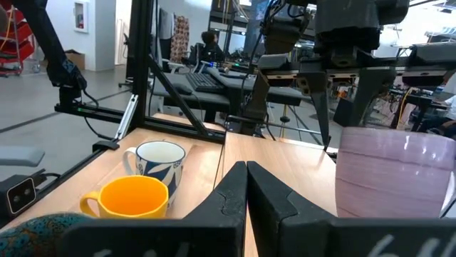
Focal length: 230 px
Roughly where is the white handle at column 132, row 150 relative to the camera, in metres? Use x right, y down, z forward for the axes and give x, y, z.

-0.172, 0.036, 0.420

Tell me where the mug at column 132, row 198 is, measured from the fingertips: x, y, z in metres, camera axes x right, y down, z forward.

-0.155, 0.086, 0.244

